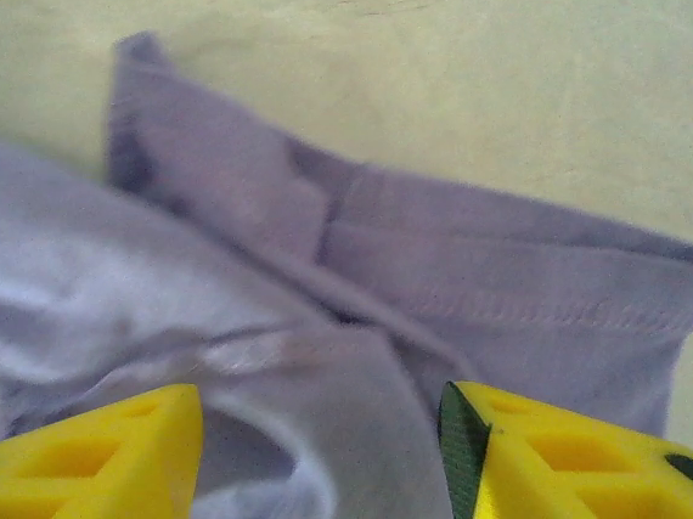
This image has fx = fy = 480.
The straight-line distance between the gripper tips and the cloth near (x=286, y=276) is 31 millimeters.
